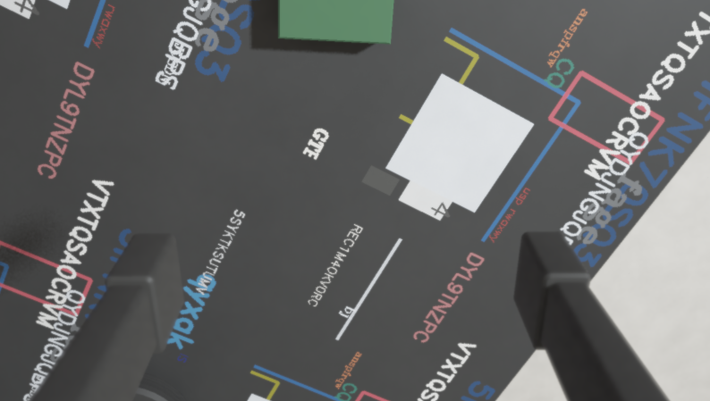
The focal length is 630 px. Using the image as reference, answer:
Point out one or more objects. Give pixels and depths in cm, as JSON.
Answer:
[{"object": "block", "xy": [336, 12], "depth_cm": 34.8}]

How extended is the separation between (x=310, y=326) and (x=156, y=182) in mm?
152

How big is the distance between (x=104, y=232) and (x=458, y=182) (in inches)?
9.57

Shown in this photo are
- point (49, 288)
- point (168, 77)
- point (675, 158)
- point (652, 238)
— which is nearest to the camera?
point (168, 77)

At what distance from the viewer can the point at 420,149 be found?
41.0 centimetres

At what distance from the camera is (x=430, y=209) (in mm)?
428

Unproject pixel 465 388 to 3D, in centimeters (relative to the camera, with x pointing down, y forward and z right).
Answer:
(14.7, 49.3, 8.6)

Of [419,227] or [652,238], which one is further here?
[652,238]

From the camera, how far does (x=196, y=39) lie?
380 mm

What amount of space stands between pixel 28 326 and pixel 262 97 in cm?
24.9

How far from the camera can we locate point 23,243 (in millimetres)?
436

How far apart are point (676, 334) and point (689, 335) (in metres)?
0.03

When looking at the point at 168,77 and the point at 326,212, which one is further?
the point at 326,212

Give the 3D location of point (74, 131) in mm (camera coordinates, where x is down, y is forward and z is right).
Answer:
(-44, 403, -178)

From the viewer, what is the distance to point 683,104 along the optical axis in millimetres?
400

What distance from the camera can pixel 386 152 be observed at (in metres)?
0.41

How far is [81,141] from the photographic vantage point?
40.6cm

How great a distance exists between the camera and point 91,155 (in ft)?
1.34
